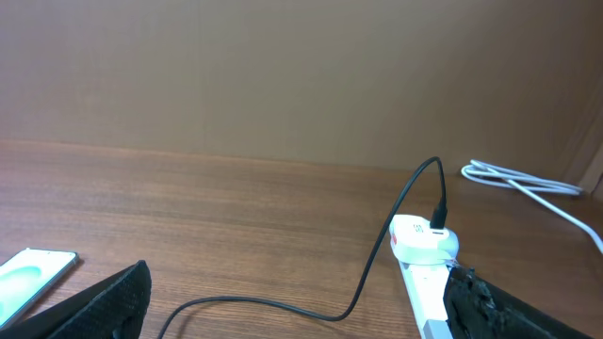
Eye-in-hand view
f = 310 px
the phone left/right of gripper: left
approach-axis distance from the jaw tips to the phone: 0.179 meters
